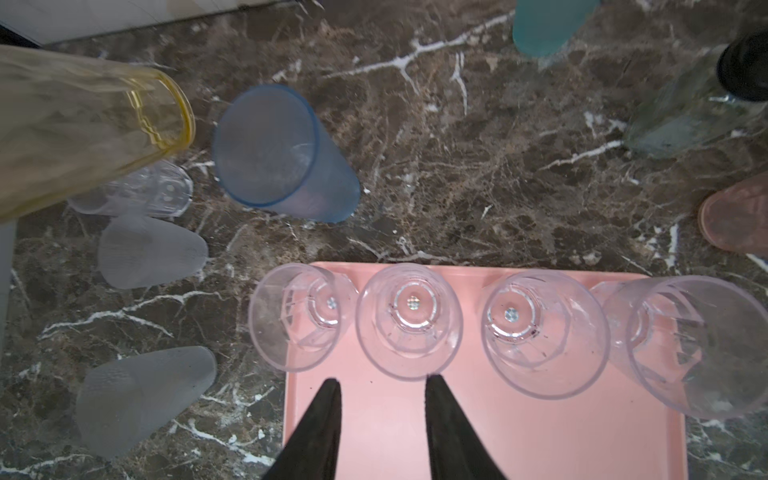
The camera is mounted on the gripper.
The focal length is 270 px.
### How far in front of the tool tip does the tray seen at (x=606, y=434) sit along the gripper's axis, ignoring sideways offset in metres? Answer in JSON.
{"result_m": 0.084}

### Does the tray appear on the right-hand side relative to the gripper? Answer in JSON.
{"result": true}

